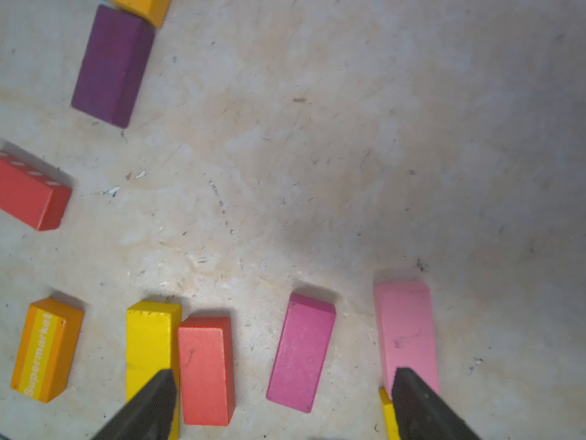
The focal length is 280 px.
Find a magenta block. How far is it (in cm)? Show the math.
Position in the image: (301, 351)
Edges: (279, 342), (326, 353)
Apparent span = sqrt((326 - 279)^2 + (353 - 342)^2) = 48 px
Physical span: about 2.8 cm
Depth = focal length * physical span / apparent span = 280 * 2.8 / 48 = 16.3 cm
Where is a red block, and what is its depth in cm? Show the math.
Position in the image: (205, 371)
Edges: (180, 372), (233, 370)
Apparent span = sqrt((233 - 180)^2 + (372 - 370)^2) = 53 px
Physical span: about 3.2 cm
Depth = focal length * physical span / apparent span = 280 * 3.2 / 53 = 16.9 cm
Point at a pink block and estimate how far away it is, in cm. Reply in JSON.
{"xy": [405, 331], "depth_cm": 15.4}
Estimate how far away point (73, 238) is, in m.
0.183
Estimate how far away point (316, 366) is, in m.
0.161
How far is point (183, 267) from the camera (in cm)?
17.7
